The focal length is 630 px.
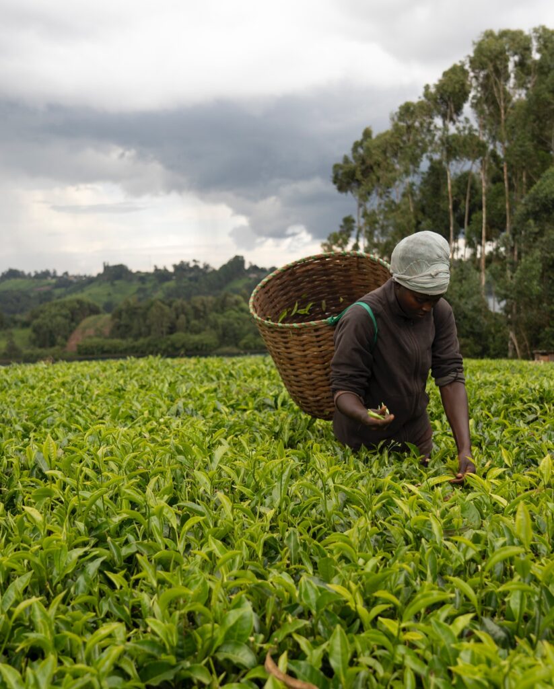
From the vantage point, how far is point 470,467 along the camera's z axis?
2969 mm

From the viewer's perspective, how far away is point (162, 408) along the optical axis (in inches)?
182

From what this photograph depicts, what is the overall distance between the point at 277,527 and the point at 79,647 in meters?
0.88

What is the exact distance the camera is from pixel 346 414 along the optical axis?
3.08m

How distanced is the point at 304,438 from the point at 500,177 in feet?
125

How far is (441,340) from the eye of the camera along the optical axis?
11.1 ft

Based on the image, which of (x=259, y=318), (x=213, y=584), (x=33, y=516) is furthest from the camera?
(x=259, y=318)

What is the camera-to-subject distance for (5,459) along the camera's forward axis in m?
3.03

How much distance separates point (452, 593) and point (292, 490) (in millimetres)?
828

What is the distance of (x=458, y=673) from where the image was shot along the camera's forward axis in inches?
56.2

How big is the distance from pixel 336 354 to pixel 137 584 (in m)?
1.58

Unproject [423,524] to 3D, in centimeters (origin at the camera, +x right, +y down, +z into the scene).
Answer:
(51, 62, 218)

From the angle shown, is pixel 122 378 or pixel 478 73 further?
pixel 478 73

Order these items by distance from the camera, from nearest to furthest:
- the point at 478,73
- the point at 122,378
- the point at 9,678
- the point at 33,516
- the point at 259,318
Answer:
the point at 9,678
the point at 33,516
the point at 259,318
the point at 122,378
the point at 478,73

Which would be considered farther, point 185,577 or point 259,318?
point 259,318

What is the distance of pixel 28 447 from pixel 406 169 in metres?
41.5

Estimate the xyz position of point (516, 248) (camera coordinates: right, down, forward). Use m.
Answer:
(12.14, -4.86, 31.88)

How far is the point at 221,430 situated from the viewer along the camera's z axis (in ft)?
11.6

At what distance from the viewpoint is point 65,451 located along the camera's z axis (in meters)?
3.22

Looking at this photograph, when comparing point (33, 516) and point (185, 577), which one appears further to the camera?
point (33, 516)

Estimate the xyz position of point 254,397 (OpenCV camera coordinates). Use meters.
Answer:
(-0.19, 0.46, 5.36)

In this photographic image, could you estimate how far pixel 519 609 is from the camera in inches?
65.6

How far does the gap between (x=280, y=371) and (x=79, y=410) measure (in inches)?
63.1
